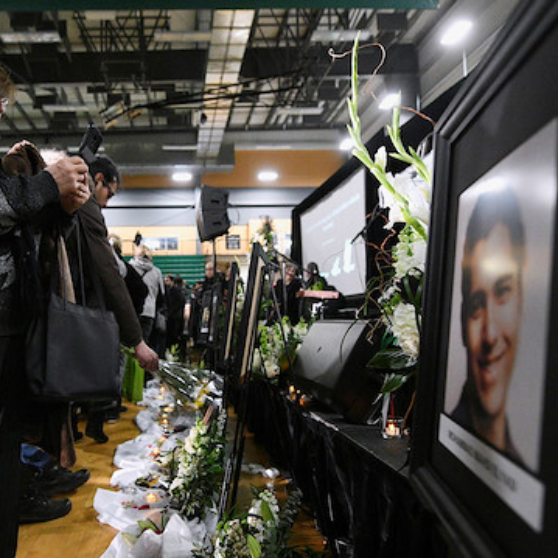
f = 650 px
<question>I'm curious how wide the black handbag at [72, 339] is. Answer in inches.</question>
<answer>Just about 10.7 inches.</answer>
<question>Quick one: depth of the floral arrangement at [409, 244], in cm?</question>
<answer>I'd say 168.0 centimeters.</answer>
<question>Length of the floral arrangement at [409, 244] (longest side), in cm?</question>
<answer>It comes to about 90.5 centimeters.</answer>
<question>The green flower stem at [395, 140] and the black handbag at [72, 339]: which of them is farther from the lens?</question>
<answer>That's the black handbag.</answer>
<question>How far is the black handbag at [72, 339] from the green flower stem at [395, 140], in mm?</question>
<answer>About 1082 millimeters.</answer>
